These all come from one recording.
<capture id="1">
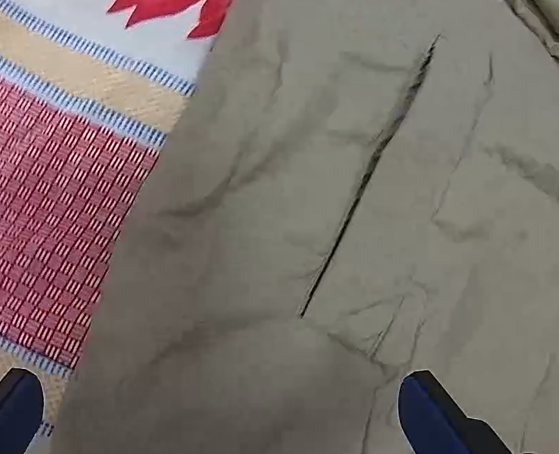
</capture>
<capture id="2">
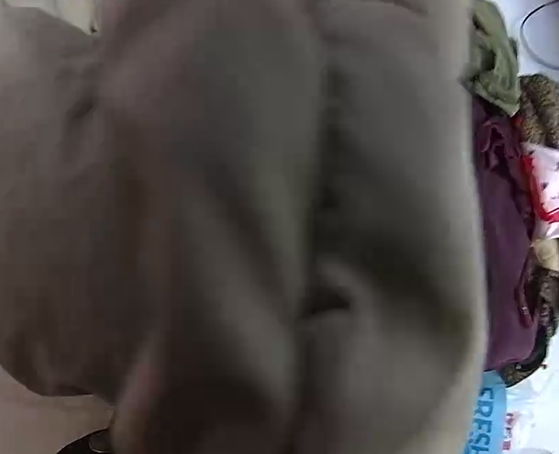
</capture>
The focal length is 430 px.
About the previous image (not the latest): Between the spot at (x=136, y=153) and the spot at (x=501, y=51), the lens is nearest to the spot at (x=136, y=153).
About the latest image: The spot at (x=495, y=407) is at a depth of 744 millimetres.
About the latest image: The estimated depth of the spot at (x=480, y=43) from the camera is 655 millimetres.
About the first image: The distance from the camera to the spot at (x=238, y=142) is 138 millimetres.
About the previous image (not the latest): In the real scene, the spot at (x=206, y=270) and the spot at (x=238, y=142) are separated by 43 millimetres, point to point.
